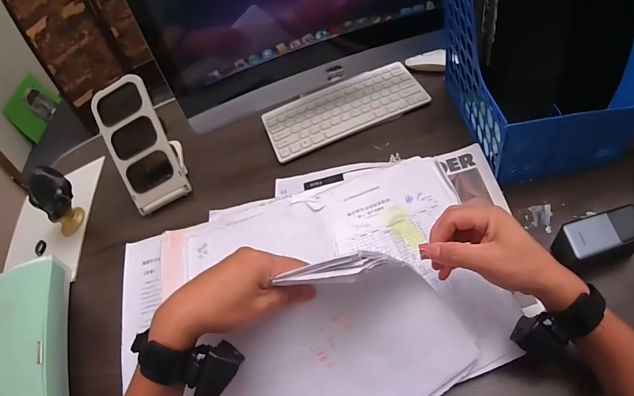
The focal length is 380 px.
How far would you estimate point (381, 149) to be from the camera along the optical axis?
1.883 feet

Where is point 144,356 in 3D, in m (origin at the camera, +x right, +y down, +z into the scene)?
(-0.147, 0.131, 0.270)

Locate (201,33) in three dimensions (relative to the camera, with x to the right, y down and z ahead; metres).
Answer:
(-0.287, -0.399, 0.817)

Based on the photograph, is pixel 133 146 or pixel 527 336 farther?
pixel 133 146

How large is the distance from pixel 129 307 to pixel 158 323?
260 mm

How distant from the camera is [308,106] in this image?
0.65 m

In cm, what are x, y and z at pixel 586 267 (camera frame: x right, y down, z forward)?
(34.3, 8.9, 38.3)

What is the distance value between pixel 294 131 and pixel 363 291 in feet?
1.13

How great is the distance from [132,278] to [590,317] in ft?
1.95

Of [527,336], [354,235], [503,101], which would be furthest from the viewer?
[503,101]

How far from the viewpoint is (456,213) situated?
12.61 inches

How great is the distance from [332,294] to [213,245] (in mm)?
206

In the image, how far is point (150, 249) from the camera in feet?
1.78

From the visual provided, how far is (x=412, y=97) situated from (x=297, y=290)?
16.43 inches

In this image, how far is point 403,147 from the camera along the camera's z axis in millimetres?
569

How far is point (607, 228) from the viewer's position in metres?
0.35

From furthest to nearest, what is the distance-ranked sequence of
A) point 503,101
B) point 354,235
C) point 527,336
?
point 503,101
point 354,235
point 527,336

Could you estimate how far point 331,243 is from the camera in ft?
1.47

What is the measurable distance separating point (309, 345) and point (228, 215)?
0.24m

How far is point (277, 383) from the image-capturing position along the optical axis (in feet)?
1.16

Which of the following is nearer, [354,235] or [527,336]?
[527,336]

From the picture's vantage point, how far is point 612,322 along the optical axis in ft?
0.81
